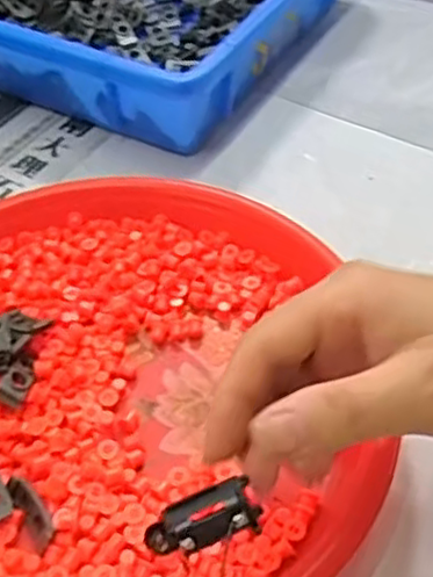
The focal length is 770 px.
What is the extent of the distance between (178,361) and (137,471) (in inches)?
2.49

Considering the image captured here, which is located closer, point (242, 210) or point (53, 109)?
point (242, 210)

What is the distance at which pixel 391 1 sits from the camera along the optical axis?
0.593m

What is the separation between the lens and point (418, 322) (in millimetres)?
234

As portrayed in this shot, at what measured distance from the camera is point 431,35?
1.836 feet

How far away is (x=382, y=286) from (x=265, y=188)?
0.225 meters

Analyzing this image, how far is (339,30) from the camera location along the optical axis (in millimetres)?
569

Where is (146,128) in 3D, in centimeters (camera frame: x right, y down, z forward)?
(-4.3, -9.8, 47.7)

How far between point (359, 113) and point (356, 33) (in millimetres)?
94

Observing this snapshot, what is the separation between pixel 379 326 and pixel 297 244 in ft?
0.502

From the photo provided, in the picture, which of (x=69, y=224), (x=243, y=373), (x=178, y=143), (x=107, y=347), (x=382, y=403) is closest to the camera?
(x=382, y=403)

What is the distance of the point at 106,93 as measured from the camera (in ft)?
1.532

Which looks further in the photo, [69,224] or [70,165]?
[70,165]

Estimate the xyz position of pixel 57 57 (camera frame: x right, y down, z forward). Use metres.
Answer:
(-0.096, -0.139, 0.464)

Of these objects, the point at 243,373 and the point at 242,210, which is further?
the point at 242,210

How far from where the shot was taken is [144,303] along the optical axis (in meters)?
0.382

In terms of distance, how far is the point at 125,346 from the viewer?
1.212 feet

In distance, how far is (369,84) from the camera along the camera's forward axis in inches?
20.56

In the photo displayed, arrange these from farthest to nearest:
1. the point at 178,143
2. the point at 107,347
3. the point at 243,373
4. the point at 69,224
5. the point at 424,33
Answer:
1. the point at 424,33
2. the point at 178,143
3. the point at 69,224
4. the point at 107,347
5. the point at 243,373

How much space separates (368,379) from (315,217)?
234 mm

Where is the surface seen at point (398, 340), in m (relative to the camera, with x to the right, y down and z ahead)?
(0.055, 0.016, 0.236)

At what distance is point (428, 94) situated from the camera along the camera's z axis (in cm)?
51.0

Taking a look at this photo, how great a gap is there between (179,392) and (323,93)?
255 millimetres
